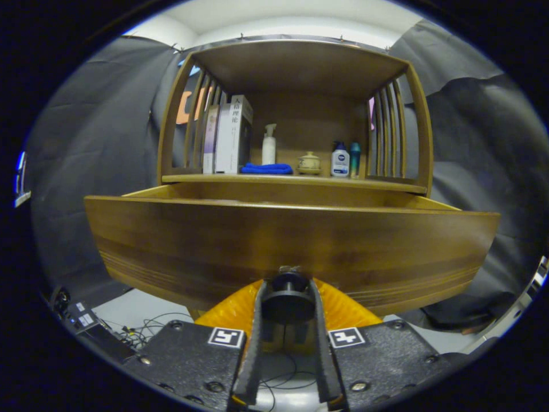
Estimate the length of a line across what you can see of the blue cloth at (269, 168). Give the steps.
Actual size ≈ 13.9 cm
Edge pixels: (242, 168), (291, 169)
Size in pixels = √((291 − 242)² + (169 − 168)²) = 49 px
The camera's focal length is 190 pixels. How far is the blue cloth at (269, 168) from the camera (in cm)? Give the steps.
Depth = focal length × actual size ÷ size in pixels = 190 × 13.9 ÷ 49 = 53.9 cm
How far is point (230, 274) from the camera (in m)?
0.15
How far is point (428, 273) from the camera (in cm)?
15.6
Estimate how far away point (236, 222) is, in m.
0.14
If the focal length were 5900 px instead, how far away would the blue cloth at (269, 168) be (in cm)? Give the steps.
Depth = focal length × actual size ÷ size in pixels = 5900 × 13.9 ÷ 49 = 1673.7 cm
